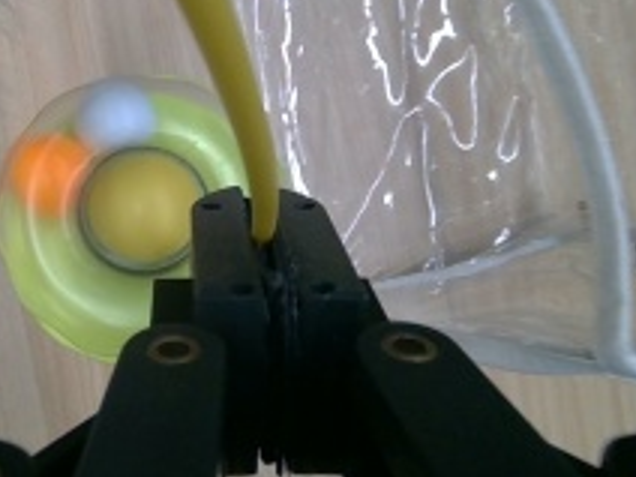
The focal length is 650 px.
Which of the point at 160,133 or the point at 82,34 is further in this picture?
the point at 82,34

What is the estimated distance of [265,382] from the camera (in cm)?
8.4

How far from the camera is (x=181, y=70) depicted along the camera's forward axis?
13.86 inches

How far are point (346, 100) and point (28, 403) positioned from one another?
0.249 meters

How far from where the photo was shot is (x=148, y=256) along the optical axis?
174 mm

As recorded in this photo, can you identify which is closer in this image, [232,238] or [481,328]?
[232,238]

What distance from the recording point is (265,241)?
10.8cm

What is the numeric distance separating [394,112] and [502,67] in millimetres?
86

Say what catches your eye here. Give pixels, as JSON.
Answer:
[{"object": "clear box", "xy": [466, 61]}, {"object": "green ring", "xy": [121, 220]}]

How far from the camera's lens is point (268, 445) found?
8.8 centimetres

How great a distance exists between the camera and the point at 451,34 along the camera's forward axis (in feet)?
1.396

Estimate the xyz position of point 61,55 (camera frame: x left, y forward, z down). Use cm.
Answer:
(13.5, 32.3, -9.7)

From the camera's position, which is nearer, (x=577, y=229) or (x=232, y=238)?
(x=232, y=238)

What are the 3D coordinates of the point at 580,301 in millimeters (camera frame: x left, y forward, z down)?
(-173, 481, 41)

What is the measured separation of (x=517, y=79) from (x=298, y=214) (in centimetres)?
37.0

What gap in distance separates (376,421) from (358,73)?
0.349 m

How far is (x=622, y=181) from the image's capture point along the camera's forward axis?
492mm

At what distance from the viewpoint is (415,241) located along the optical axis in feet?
1.384
